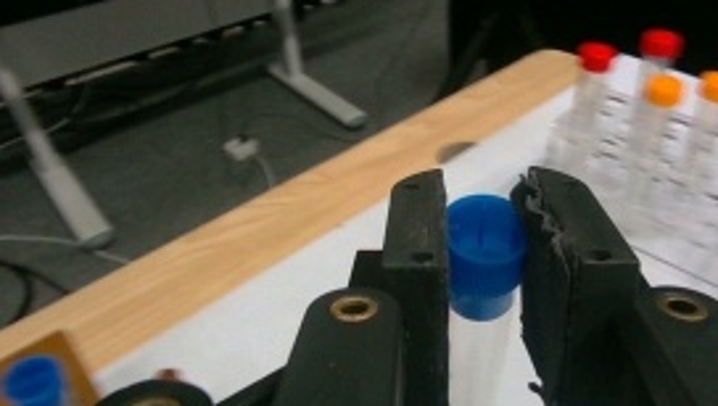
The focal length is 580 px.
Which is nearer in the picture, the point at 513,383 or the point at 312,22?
the point at 513,383

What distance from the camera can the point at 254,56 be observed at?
6.990ft

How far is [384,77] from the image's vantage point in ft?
6.29

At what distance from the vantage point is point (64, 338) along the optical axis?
26.0 cm

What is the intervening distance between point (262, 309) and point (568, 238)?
314 mm

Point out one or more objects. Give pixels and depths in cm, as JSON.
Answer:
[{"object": "blue-capped tube", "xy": [479, 330], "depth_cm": 10.7}]

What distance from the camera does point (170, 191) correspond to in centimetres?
153.4

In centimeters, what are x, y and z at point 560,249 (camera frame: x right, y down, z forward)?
(2.8, 0.7, 7.8)

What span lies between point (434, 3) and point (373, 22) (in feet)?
1.03

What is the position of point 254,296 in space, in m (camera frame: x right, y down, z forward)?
(-0.066, 0.060, 0.382)

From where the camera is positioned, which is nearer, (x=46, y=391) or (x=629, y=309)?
(x=629, y=309)

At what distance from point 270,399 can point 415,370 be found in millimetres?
20

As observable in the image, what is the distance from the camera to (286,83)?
6.218 feet

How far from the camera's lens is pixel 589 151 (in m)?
0.37

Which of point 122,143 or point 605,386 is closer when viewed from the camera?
point 605,386

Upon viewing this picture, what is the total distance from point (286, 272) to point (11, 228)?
1329mm

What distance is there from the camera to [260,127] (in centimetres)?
173.2

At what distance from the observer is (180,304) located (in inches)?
16.14
